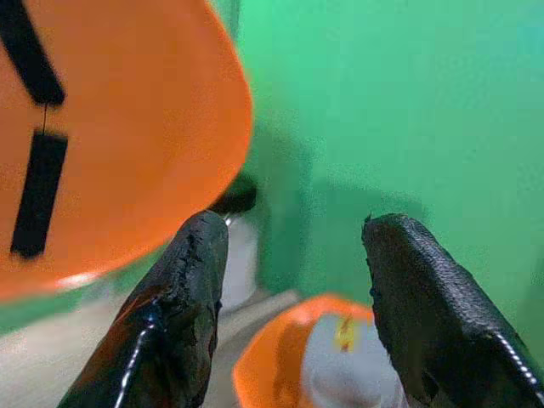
Along the camera's viewing axis, the spot at (151, 274) is 6.9 cm out.
The bowl located at (272, 365) is at a depth of 33.2 cm.
Looking at the spot at (379, 239) and the spot at (393, 87), the one further back is the spot at (393, 87).
Comparing the spot at (225, 69) and the spot at (355, 315), the more distant object is the spot at (355, 315).
The depth of the spot at (319, 350) is 29.9 cm.
The spot at (436, 69) is at a depth of 29.0 cm.
The straight-line distance between the spot at (379, 239) and the bowl located at (272, 365) is 28.4 cm.
